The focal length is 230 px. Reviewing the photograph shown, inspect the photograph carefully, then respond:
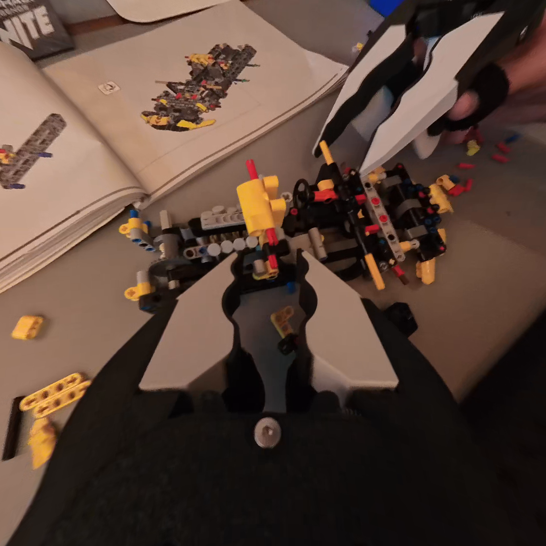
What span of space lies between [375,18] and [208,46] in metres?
0.25

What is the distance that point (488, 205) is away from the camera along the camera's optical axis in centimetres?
22.7

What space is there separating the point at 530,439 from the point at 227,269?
0.21 metres

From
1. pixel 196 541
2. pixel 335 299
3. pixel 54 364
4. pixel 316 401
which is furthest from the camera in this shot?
pixel 54 364

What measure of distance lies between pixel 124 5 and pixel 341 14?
27.6cm

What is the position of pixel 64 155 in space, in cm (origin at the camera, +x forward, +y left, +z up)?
(17.7, 16.1, 9.1)

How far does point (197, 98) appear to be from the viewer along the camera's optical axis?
9.15 inches

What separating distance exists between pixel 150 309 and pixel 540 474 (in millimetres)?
252

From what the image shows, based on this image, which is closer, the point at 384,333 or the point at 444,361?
the point at 384,333

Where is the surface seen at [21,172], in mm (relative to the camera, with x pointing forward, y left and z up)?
(173, 190, 76)

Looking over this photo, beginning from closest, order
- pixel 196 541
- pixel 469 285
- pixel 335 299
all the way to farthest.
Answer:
pixel 196 541
pixel 335 299
pixel 469 285

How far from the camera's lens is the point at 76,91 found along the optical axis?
216 mm

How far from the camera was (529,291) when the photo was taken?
0.20m

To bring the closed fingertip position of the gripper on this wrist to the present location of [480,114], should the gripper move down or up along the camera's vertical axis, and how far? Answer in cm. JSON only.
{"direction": "up", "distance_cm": 9.5}

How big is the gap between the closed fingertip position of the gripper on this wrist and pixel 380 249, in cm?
8.2

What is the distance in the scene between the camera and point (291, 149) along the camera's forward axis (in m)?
0.23

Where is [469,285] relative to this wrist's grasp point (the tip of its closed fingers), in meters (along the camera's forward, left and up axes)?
(0.043, -0.167, -0.025)

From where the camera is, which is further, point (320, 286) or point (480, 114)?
point (480, 114)

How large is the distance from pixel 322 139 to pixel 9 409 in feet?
0.90

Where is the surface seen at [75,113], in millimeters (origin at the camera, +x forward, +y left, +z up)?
(192, 165, 133)

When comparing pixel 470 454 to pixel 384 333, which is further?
pixel 384 333

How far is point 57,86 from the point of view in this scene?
21.2cm

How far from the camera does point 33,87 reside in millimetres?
186

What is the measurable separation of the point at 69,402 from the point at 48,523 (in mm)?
130

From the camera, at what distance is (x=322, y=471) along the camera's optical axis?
1.74 inches

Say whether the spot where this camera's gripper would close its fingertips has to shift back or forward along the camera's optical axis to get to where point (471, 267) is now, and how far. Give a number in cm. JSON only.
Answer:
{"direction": "forward", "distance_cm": 4.9}

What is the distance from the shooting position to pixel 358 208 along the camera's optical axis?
171mm
